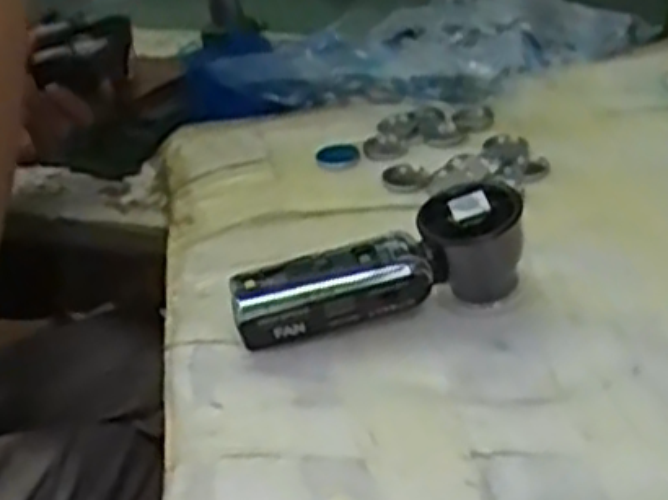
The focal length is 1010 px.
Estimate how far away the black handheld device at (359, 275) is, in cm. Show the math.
Endpoints: (231, 295), (524, 234)
Real span ≈ 16.8 cm
Apparent span = √((524 − 231)² + (295 − 234)²) = 299 px
Depth = focal length × real span ÷ apparent span = 1010 × 16.8 ÷ 299 = 56.7 cm
